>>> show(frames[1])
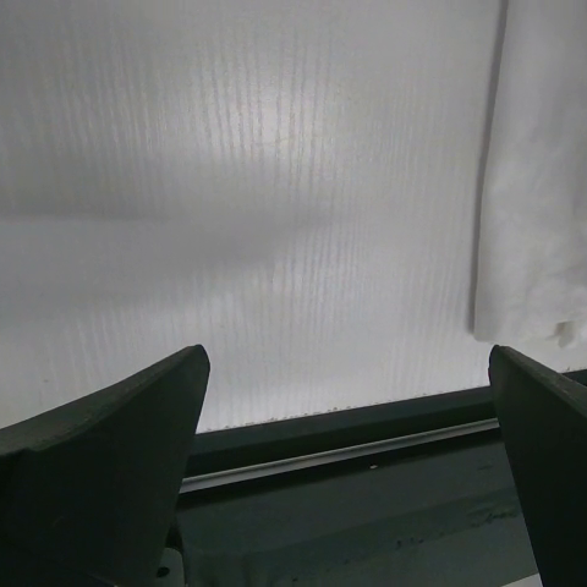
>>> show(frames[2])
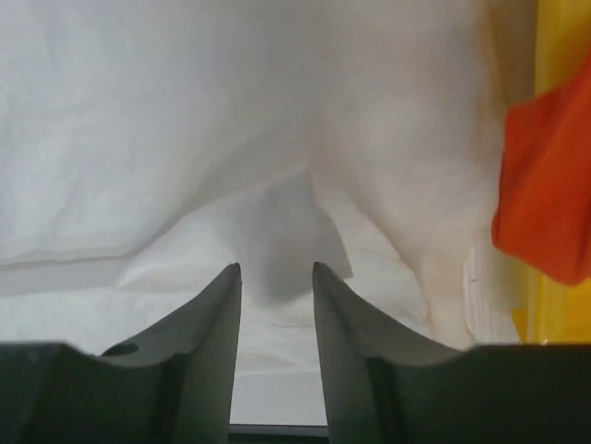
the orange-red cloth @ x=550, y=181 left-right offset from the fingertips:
88 millimeters to the right
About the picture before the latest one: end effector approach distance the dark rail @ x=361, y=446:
18 millimeters
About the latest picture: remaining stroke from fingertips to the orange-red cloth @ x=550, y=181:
9 millimeters
